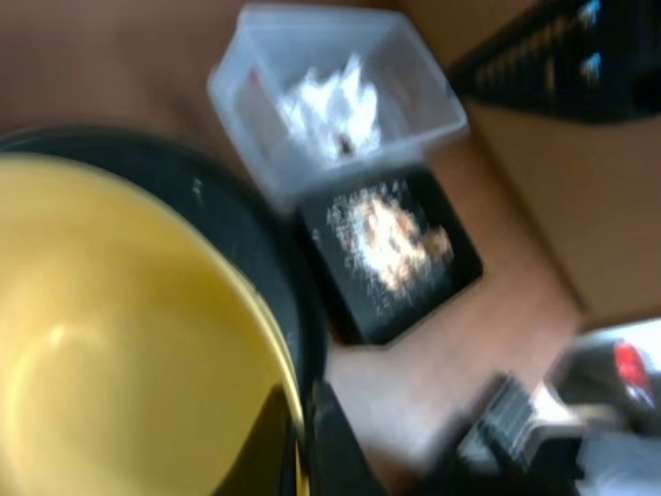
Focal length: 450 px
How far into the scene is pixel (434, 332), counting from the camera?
Looks like 58.3cm.
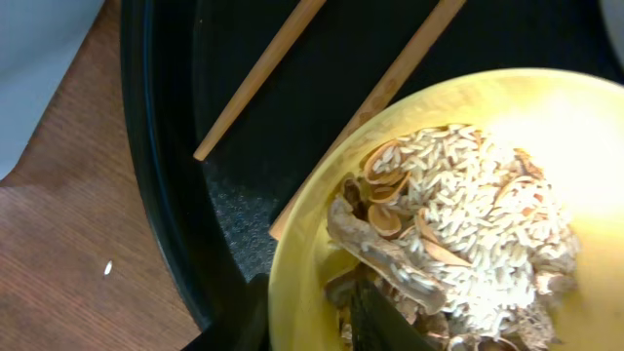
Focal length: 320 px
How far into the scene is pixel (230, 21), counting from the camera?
Looks like 12.1cm.
